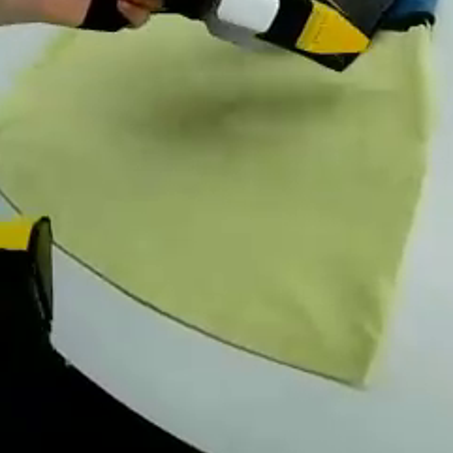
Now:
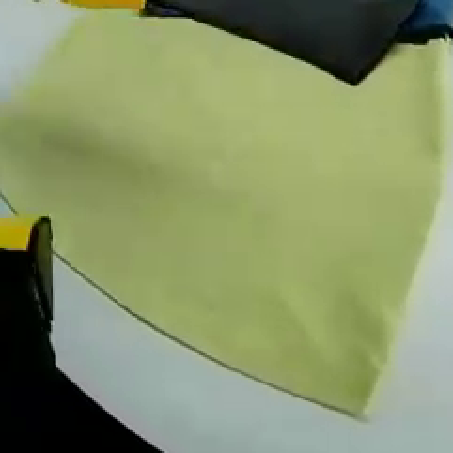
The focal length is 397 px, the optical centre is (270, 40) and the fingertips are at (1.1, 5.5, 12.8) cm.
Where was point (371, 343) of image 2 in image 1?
[366, 314]
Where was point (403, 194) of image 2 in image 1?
[389, 174]
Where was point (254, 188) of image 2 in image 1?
[247, 174]
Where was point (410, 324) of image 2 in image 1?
[403, 293]
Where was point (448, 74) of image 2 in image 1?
[429, 60]
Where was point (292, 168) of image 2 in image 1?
[282, 152]
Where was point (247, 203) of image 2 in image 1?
[240, 189]
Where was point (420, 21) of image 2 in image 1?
[401, 9]
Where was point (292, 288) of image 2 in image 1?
[287, 266]
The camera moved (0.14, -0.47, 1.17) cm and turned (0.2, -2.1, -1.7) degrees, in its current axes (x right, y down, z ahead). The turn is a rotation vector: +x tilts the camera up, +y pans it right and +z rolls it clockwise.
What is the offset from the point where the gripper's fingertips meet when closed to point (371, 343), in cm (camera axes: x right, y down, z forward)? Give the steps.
Match in image 1: (366, 314)
Lens distortion: too large to triangulate
Estimated depth ≈ 13.8 cm
Right of the camera ≈ 4.6 cm
Down from the camera ≈ 13.8 cm
Offset = (right, down, depth) − fingertips = (4.6, 13.8, 13.8) − (1.1, 5.5, 12.8) = (3.5, 8.3, 1.0) cm
If I closed now, would that point be between the fingertips? no
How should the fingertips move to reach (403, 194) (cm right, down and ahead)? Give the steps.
Match in image 1: (389, 174)
Lens distortion: too large to triangulate
Estimated depth ≈ 19.4 cm
Right of the camera ≈ 7.1 cm
Down from the camera ≈ 8.3 cm
Offset = (right, down, depth) − fingertips = (7.1, 8.3, 19.4) − (1.1, 5.5, 12.8) = (6.0, 2.8, 6.6) cm
If I closed now, would that point be between the fingertips? no
